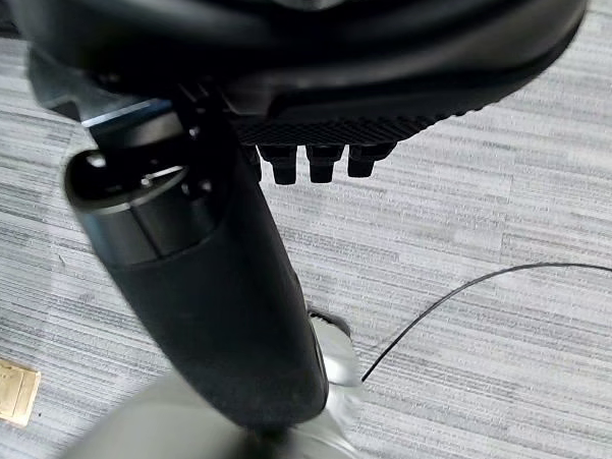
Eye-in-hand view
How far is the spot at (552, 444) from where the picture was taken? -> About 0.525 meters
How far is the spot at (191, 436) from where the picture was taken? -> About 0.164 meters
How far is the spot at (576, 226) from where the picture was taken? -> About 0.594 meters
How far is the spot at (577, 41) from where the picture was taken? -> About 0.669 meters
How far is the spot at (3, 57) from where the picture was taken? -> About 0.802 meters
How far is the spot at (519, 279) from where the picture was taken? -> About 0.586 meters
